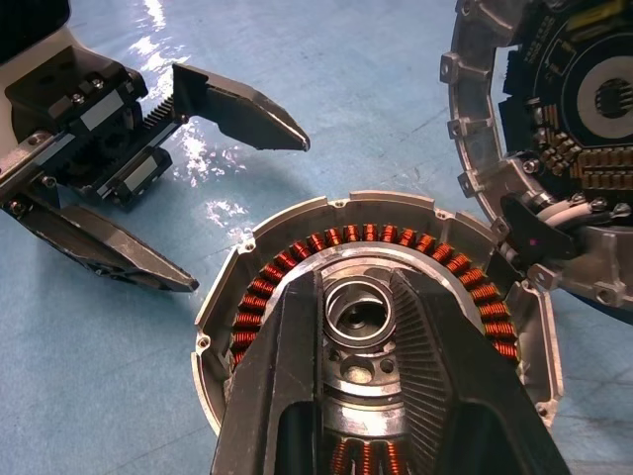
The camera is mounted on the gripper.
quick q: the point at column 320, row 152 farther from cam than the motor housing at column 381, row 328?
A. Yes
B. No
A

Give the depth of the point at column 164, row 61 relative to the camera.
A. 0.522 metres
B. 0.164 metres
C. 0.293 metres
C

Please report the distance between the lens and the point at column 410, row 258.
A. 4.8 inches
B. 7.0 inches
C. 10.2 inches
A

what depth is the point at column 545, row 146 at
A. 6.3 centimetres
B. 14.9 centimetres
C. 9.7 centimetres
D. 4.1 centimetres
C

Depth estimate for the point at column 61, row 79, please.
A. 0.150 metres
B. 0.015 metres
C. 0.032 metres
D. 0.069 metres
A

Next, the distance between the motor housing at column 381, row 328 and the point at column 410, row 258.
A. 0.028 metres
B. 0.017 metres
A

